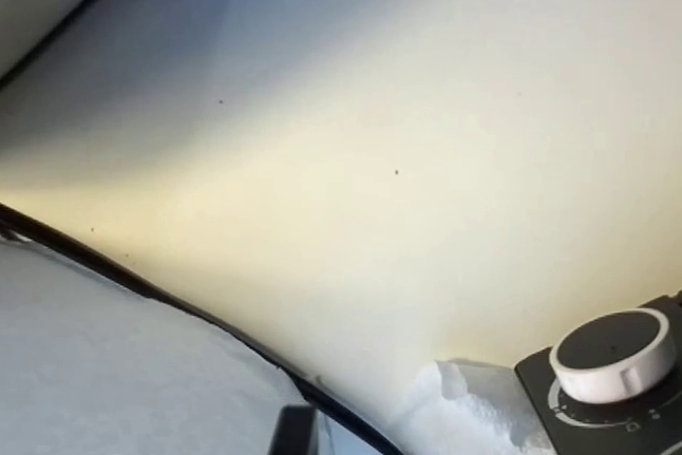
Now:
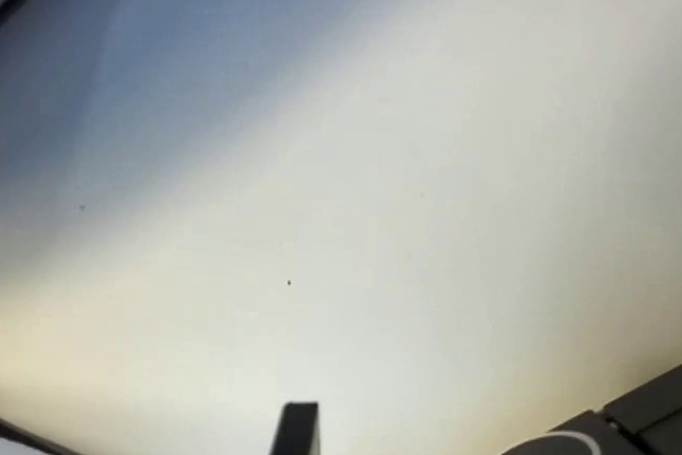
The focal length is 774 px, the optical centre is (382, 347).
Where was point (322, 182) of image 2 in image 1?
[430, 79]
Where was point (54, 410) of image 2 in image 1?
[195, 278]
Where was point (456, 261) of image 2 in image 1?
[549, 155]
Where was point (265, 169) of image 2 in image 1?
[380, 67]
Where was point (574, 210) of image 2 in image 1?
[663, 108]
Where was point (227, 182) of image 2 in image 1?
[346, 79]
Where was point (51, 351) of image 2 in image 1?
[193, 227]
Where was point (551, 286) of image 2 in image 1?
[636, 180]
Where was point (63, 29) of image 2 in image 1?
out of view
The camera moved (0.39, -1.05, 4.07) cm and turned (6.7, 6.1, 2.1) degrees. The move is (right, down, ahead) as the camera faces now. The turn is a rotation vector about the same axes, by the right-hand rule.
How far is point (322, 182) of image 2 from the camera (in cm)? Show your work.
Same point in image 1: (430, 79)
Lens distortion: small
Without the rotation = (430, 79) rotated by (-6.7, -6.1, -2.1) degrees = (339, 177)
Disparity in x = 339 - 322 = 17 px
Pixels from centre = 339 - 382 = -43 px
Depth = (focal length * move right - pixels from centre * move ahead) / disparity = (774 * 0.39 - (-43) * 4.07) / 17 = (301.86 - (-175.01)) / 17 = 476.87 / 17 = 28.1 cm
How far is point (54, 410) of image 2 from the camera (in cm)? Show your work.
Same point in image 1: (195, 278)
Lens distortion: small
Without the rotation = (195, 278) rotated by (-6.7, -6.1, -2.1) degrees = (105, 377)
Disparity in x = 105 - 54 = 51 px
Pixels from centre = 105 - 382 = -277 px
Depth = (focal length * move right - pixels from centre * move ahead) / disparity = (774 * 0.39 - (-277) * 4.07) / 51 = (301.86 - (-1127.39)) / 51 = 1429.25 / 51 = 28.0 cm
